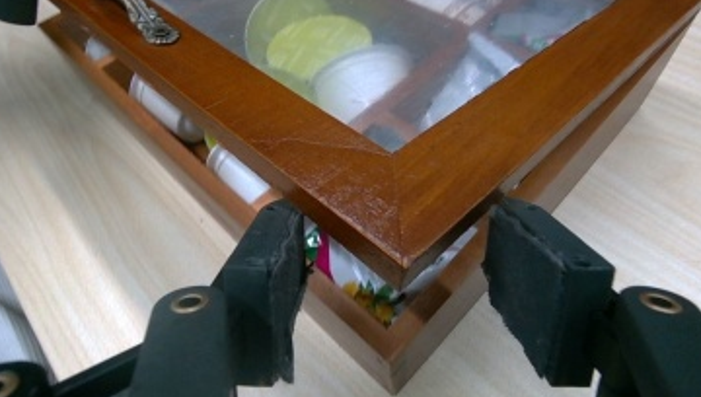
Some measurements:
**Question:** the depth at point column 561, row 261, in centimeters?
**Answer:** approx. 6.9 cm

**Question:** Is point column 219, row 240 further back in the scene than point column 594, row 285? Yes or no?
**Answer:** yes

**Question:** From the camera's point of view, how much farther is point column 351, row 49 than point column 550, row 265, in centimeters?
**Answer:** approx. 11.3 cm

